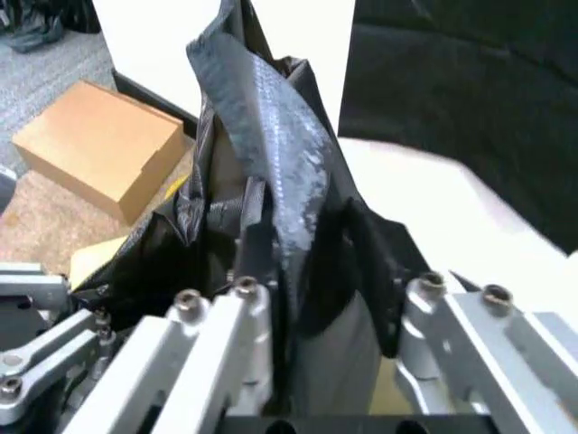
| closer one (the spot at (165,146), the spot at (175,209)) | The spot at (175,209) |
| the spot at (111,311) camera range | 16 cm |
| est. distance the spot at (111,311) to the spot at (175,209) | 5 cm |
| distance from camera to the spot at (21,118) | 71 cm |
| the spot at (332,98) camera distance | 45 cm |
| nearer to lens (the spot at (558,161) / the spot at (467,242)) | The spot at (558,161) |
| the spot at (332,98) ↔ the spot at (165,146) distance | 36 cm |
